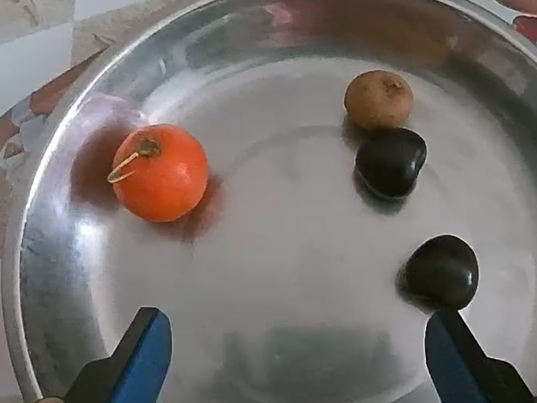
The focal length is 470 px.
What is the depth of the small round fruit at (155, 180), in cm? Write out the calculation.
Actual size ≈ 3.6 cm
Edges: (138, 216), (181, 129)
Apparent size = sqrt((181 - 138)^2 + (216 - 129)^2) = 97 px
Distance from the camera = focal length * actual size / apparent size = 470 * 3.6 / 97 = 17.4 cm
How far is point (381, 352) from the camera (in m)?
0.166
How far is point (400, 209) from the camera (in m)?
0.184
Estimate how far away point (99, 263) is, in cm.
17.7
